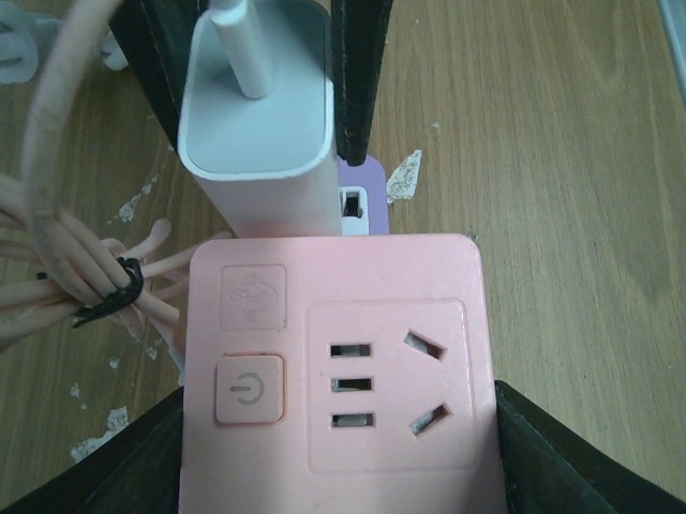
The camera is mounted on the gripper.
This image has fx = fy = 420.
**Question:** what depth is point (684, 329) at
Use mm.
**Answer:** approx. 168 millimetres

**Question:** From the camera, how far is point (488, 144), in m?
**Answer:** approx. 0.194 metres

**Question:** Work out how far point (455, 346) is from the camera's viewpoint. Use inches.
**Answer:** approx. 3.2 inches

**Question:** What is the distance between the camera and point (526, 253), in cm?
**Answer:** approx. 17.9 centimetres

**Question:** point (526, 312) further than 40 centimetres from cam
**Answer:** no

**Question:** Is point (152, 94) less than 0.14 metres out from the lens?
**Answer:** yes

